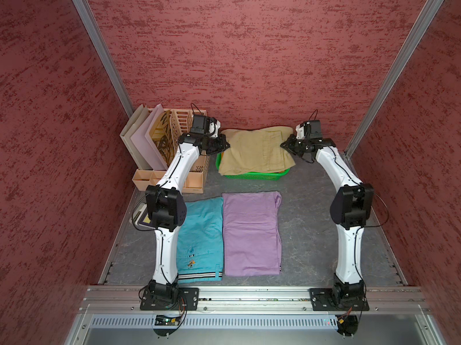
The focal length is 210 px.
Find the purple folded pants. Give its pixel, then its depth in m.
(252, 231), 0.912 m
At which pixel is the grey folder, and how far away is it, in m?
(126, 135), 0.868 m
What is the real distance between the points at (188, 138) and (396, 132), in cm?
87.5
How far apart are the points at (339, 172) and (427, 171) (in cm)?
39.3
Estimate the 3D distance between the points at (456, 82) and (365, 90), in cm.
34.7
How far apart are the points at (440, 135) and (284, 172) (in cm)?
57.4
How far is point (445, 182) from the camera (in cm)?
68.7
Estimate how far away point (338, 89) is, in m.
0.964
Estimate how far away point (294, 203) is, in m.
1.021
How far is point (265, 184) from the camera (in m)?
1.087
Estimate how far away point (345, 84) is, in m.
0.944
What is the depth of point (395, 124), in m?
0.907
